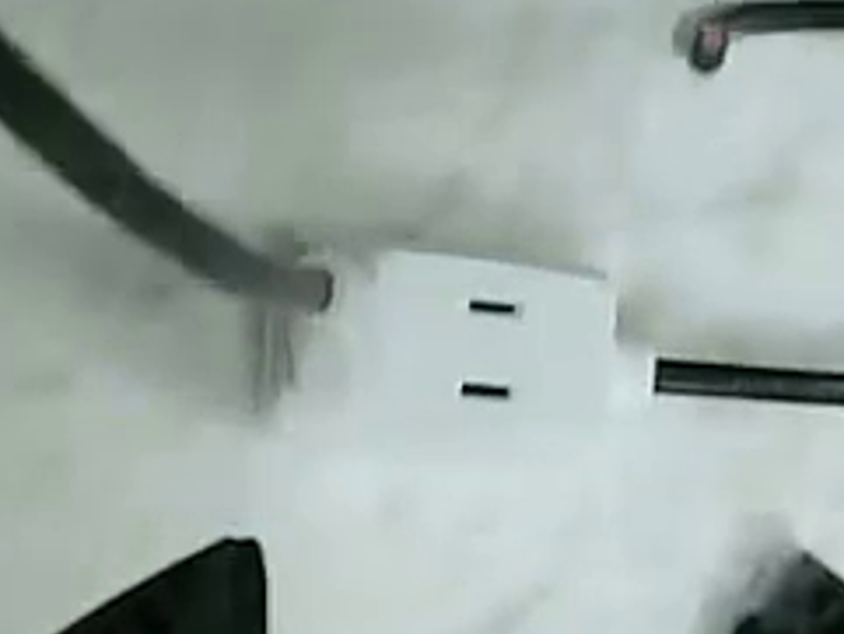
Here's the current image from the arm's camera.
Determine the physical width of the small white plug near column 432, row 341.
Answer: 2.6 centimetres
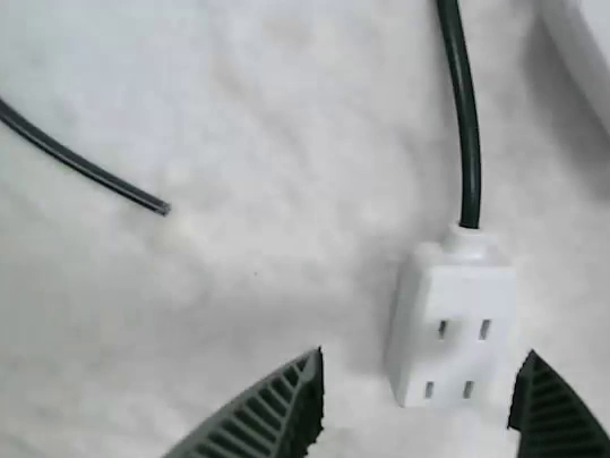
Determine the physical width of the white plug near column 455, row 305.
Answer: 3.1 centimetres
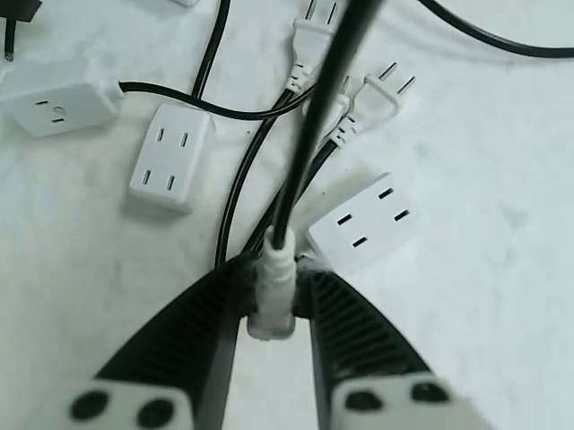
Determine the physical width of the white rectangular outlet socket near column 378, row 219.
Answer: 2.7 centimetres
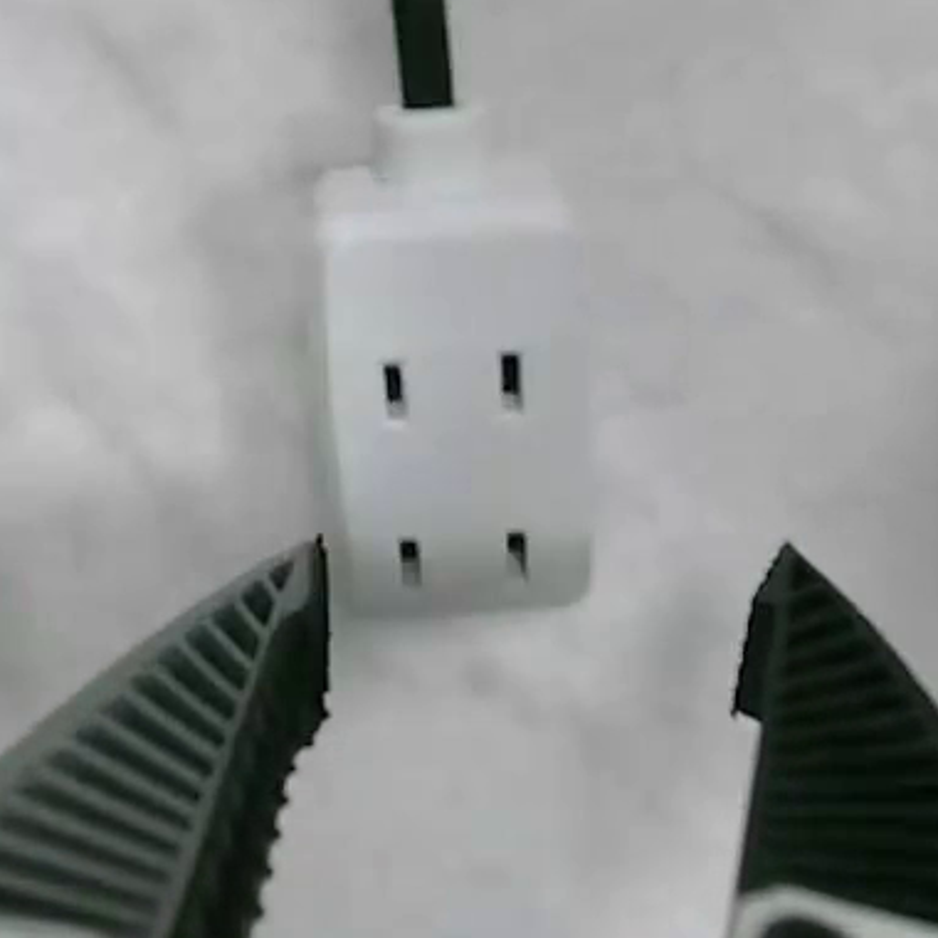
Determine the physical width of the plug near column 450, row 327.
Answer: 2.5 centimetres
